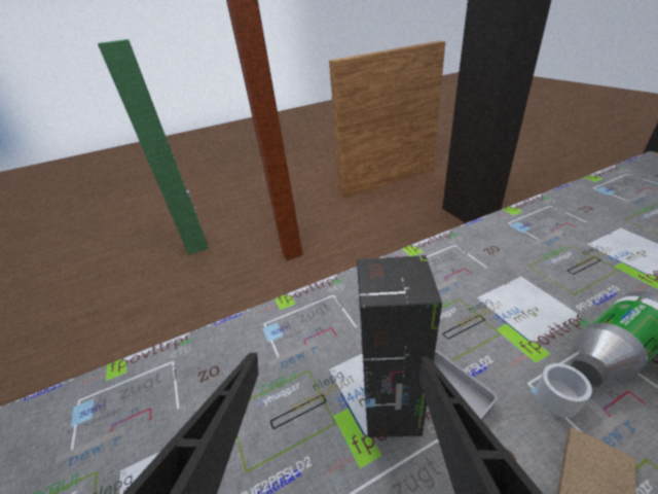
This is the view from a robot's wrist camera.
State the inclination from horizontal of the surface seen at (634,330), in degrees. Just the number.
13
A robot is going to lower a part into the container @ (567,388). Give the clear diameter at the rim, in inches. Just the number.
1.4
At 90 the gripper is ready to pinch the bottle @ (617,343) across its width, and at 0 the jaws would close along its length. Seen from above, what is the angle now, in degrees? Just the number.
35
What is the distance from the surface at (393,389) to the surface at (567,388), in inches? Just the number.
8.6
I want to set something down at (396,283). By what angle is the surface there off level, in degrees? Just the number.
0
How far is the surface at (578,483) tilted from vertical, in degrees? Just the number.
90
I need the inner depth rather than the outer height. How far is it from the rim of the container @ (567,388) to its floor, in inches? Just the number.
1.0
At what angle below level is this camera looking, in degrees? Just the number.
36
